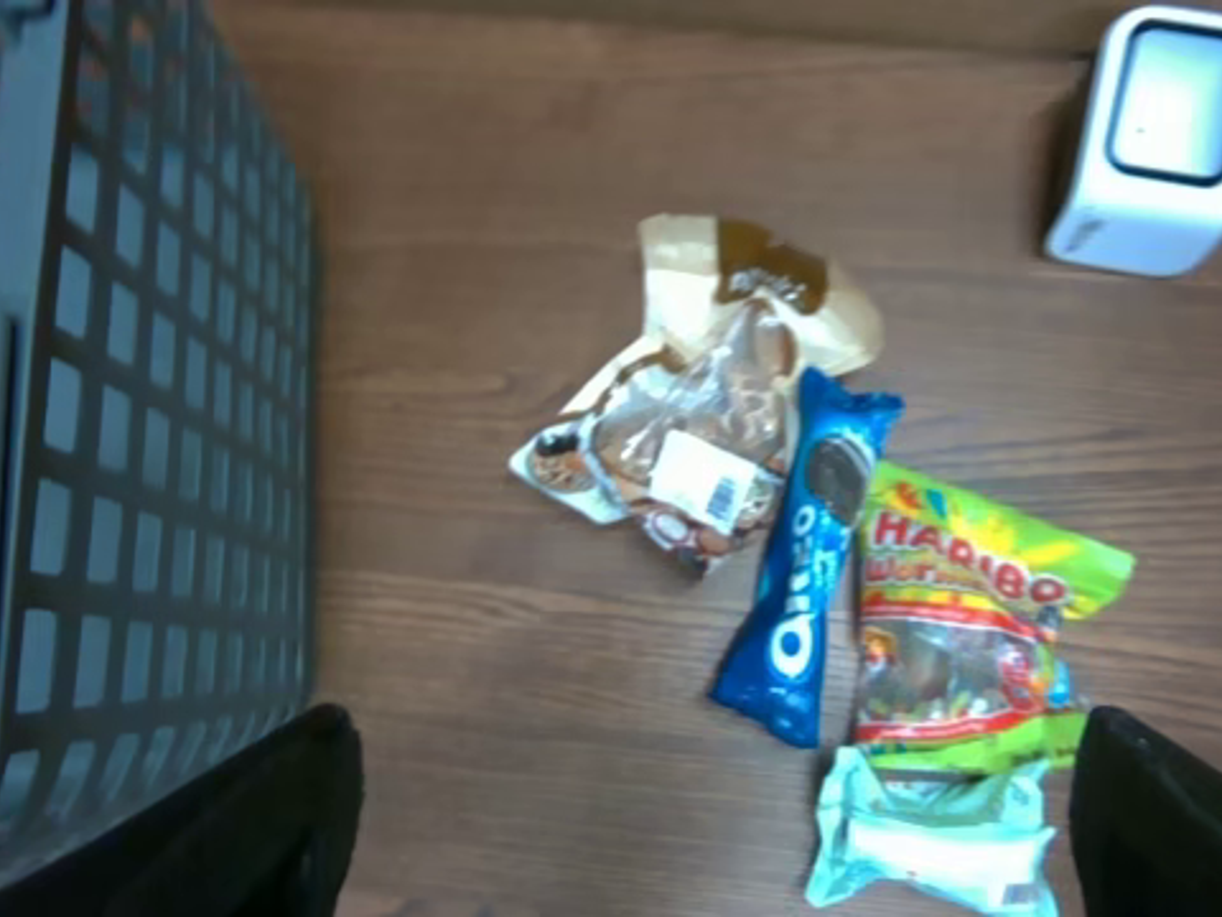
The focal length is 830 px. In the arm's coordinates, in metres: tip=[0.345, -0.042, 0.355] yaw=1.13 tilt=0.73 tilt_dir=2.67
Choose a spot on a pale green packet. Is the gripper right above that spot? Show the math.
Pale green packet: pixel (943, 836)
Spot straight below the gripper: (682, 703)
Error right in the image: about 0.123 m
Error up in the image: about -0.058 m
Image right, in the arm's axes = (cos(yaw), sin(yaw)) = (cos(1.13), sin(1.13)) = (0.427, 0.904)
Image up, in the arm's axes = (-sin(yaw), cos(yaw)) = (-0.904, 0.427)
Move = error right * image right + error up * image up = 0.123 * (0.427, 0.904) + (-0.058) * (-0.904, 0.427) = (0.105, 0.086) m
Goal = tip + move = (0.345, -0.042) + (0.105, 0.086) = (0.450, 0.044) m
Length of the move = sqrt(0.105^2 + 0.086^2) = 0.136 m
Lined up (within 0.02 m)? 0.136 >= 0.02, so no
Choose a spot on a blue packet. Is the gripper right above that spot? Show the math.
Blue packet: pixel (767, 686)
Spot straight below the gripper: (682, 703)
Error right in the image: about 0.042 m
Error up in the image: about 0.009 m
Image right, in the arm's axes = (cos(yaw), sin(yaw)) = (cos(1.13), sin(1.13)) = (0.427, 0.904)
Image up, in the arm's axes = (-sin(yaw), cos(yaw)) = (-0.904, 0.427)
Move = error right * image right + error up * image up = 0.042 * (0.427, 0.904) + 0.009 * (-0.904, 0.427) = (0.010, 0.042) m
Goal = tip + move = (0.345, -0.042) + (0.010, 0.042) = (0.355, 0.000) m
Length of the move = sqrt(0.010^2 + 0.042^2) = 0.043 m
Lined up (within 0.02 m)? 0.043 >= 0.02, so no
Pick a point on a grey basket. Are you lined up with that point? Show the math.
Grey basket: pixel (105, 263)
Spot straight below the gripper: (682, 703)
Error right in the image: about -0.191 m
Error up in the image: about 0.138 m
Image right, in the arm's axes = (cos(yaw), sin(yaw)) = (cos(1.13), sin(1.13)) = (0.427, 0.904)
Image up, in the arm's axes = (-sin(yaw), cos(yaw)) = (-0.904, 0.427)
Move = error right * image right + error up * image up = -0.191 * (0.427, 0.904) + 0.138 * (-0.904, 0.427) = (-0.206, -0.114) m
Goal = tip + move = (0.345, -0.042) + (-0.206, -0.114) = (0.139, -0.156) m
Length of the move = sqrt((-0.206)^2 + (-0.114)^2) = 0.235 m
Lined up (within 0.02 m)? 0.235 >= 0.02, so no
